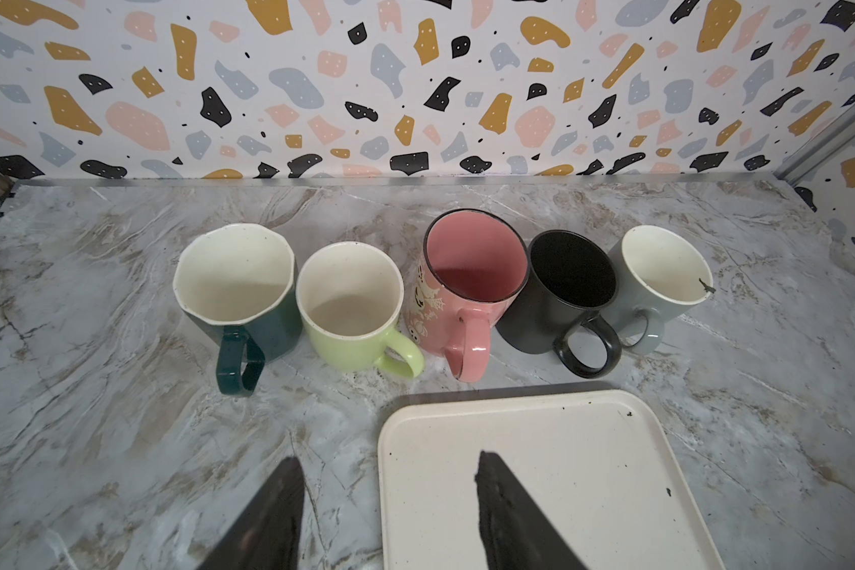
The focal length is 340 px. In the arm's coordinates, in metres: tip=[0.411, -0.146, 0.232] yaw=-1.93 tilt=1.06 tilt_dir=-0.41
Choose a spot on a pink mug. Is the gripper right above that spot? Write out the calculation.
Pink mug: pixel (471, 270)
Going straight down, the gripper lands at: (364, 513)
Gap right in the picture: about 0.096 m
Gap up in the picture: about 0.186 m
Picture right, in the arm's axes = (cos(yaw), sin(yaw)) = (cos(-1.93), sin(-1.93)) = (-0.352, -0.936)
Picture up, in the arm's axes = (-sin(yaw), cos(yaw)) = (0.936, -0.352)
Move = gap right * picture right + gap up * picture up = 0.096 * (-0.352, -0.936) + 0.186 * (0.936, -0.352) = (0.140, -0.155) m
New position = tip + move = (0.411, -0.146) + (0.140, -0.155) = (0.551, -0.301) m
Length of the move = sqrt(0.140^2 + (-0.155)^2) = 0.209 m
Lined up (within 0.02 m)? 0.209 >= 0.02, so no
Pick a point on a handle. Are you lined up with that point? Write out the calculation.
Handle: pixel (596, 324)
Going straight down, the gripper lands at: (364, 513)
Gap right in the picture: about 0.193 m
Gap up in the picture: about 0.126 m
Picture right, in the arm's axes = (cos(yaw), sin(yaw)) = (cos(-1.93), sin(-1.93)) = (-0.352, -0.936)
Picture up, in the arm's axes = (-sin(yaw), cos(yaw)) = (0.936, -0.352)
Move = gap right * picture right + gap up * picture up = 0.193 * (-0.352, -0.936) + 0.126 * (0.936, -0.352) = (0.050, -0.225) m
New position = tip + move = (0.411, -0.146) + (0.050, -0.225) = (0.461, -0.371) m
Length of the move = sqrt(0.050^2 + (-0.225)^2) = 0.230 m
Lined up (within 0.02 m)? 0.230 >= 0.02, so no
